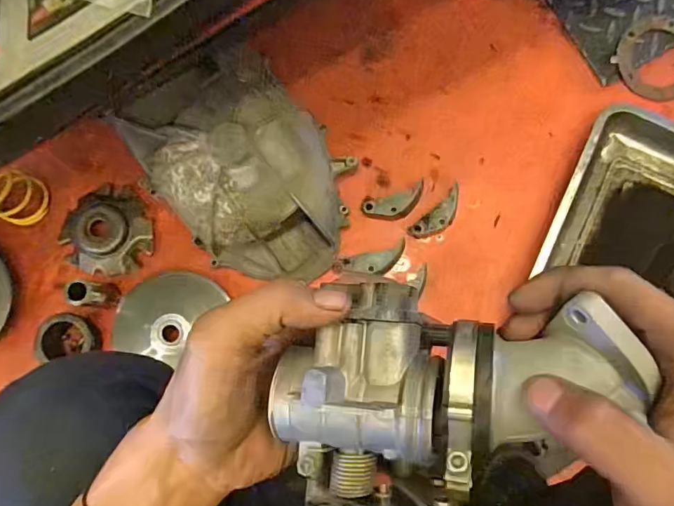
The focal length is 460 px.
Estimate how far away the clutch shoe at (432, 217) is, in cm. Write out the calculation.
Edges: (408, 234), (458, 186)
True size across the line of sight ≈ 9.1 cm
Apparent size = √((458 - 408)² + (234 - 186)²) = 69 px
Distance = focal length · true size / apparent size = 460 · 9.1 / 69 = 60.7 cm
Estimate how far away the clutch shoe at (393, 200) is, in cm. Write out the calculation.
Edges: (360, 210), (423, 189)
True size across the line of sight ≈ 8.6 cm
Apparent size = √((423 - 360)² + (210 - 189)²) = 66 px
Distance = focal length · true size / apparent size = 460 · 8.6 / 66 = 59.9 cm
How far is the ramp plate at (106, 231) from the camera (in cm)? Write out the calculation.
Edges: (59, 235), (154, 235)
True size across the line of sight ≈ 12.3 cm
Apparent size = 154 - 59 = 95 px
Distance = focal length · true size / apparent size = 460 · 12.3 / 95 = 59.6 cm
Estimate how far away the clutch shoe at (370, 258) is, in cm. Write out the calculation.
Edges: (336, 267), (405, 243)
True size across the line of sight ≈ 9.4 cm
Apparent size = √((405 - 336)² + (267 - 243)²) = 73 px
Distance = focal length · true size / apparent size = 460 · 9.4 / 73 = 59.2 cm
